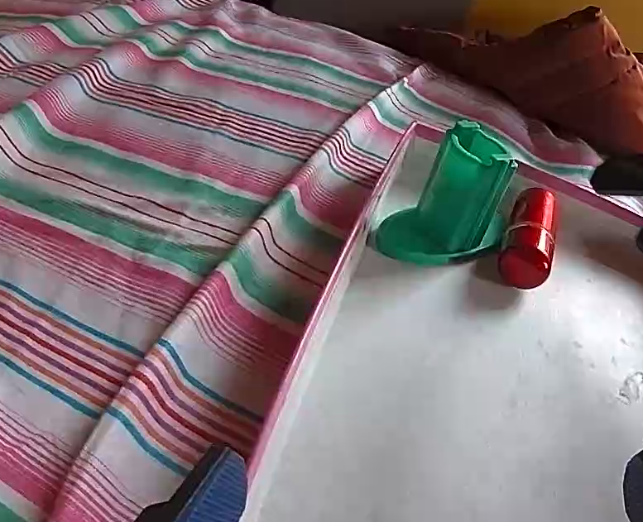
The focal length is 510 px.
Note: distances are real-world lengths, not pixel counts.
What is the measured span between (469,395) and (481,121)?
0.825 feet

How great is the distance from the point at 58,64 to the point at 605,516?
1.465 feet

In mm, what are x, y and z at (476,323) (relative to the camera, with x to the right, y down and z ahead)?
(67, 27, 214)

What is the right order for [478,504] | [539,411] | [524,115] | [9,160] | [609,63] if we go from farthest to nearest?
[524,115] > [609,63] > [9,160] > [539,411] > [478,504]

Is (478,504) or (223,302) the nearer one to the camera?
(478,504)

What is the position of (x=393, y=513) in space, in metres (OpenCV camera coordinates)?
(0.021, 0.081, 0.148)

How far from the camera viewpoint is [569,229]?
0.275 m

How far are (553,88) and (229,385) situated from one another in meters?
0.350

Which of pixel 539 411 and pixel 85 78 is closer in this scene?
pixel 539 411

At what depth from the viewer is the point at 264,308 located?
20.6 centimetres

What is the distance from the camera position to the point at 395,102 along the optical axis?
0.351 meters

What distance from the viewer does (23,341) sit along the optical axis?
179 millimetres

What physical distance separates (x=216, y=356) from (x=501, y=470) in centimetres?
11.3

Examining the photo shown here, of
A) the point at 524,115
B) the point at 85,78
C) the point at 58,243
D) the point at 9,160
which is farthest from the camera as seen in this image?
the point at 524,115

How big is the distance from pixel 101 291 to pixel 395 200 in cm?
15.2

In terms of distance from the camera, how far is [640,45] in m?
0.749

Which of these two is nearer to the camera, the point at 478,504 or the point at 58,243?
the point at 478,504

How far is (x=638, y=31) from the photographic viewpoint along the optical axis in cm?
73.8

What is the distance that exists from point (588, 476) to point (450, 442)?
5.9 cm

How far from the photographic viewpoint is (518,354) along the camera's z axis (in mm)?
204

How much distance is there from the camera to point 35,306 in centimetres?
19.2

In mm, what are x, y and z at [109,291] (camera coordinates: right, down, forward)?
(-91, 11, 204)

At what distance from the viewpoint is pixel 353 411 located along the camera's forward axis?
17.5cm
